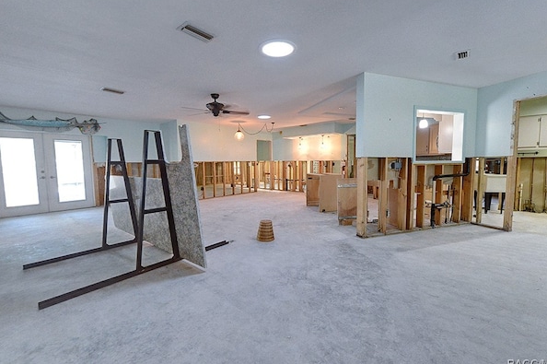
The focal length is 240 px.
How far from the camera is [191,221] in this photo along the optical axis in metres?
2.68

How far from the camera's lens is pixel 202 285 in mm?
2411

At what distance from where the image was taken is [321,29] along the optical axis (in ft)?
7.62

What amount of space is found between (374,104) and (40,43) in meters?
4.12

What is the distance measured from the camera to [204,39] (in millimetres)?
2498

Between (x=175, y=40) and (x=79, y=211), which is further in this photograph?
(x=79, y=211)

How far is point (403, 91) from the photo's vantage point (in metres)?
3.79

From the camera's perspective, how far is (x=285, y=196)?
8.29 metres

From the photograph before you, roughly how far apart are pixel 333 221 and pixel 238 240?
2.09m

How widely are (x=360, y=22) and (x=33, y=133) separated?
7496 millimetres

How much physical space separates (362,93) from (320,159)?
5.27 meters

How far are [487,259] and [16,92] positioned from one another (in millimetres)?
7710

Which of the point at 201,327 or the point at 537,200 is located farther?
the point at 537,200

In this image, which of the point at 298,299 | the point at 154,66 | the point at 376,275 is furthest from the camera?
the point at 154,66

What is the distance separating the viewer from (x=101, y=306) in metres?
2.11

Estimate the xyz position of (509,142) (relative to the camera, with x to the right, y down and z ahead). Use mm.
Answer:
(3949, -660, 3937)

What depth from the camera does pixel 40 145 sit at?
6.04 metres

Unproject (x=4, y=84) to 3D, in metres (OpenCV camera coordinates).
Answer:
(-4.22, -1.53, 3.91)

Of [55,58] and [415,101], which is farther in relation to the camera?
[415,101]

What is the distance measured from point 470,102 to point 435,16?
3.05 m

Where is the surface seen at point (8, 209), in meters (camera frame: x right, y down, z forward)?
(-6.06, 0.63, 5.75)

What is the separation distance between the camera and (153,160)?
105 inches

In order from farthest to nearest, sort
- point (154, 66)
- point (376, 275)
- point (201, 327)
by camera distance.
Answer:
point (154, 66), point (376, 275), point (201, 327)
